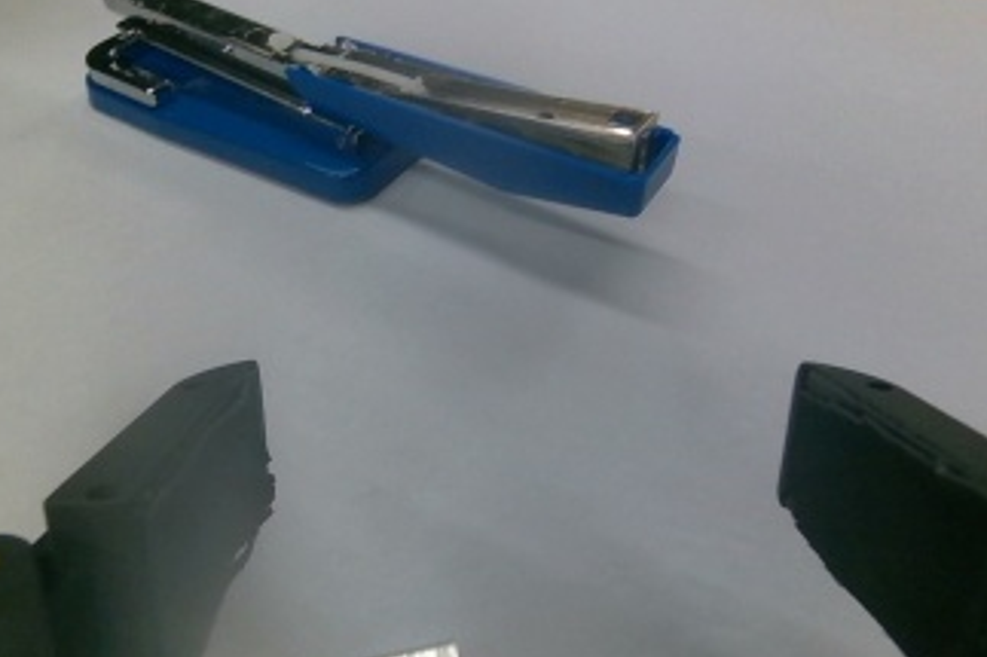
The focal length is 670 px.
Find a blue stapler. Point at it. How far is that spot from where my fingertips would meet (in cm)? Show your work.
Where the fingertips would meet: pixel (516, 392), depth ≈ 11.2 cm
Blue stapler: pixel (322, 117), depth ≈ 20.0 cm
Ahead = object depth - fingertip depth = 20.0 - 11.2 = 8.8 cm
Right of the fingertips ≈ -5.1 cm
Down from the fingertips ≈ -7.8 cm
Total distance = √(ahead² + right² + down²) = √(8.8² + (-5.1)² + (-7.8)²) = 12.8 cm
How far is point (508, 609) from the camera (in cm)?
12.5
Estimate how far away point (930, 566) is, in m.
0.070
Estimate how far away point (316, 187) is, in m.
0.202
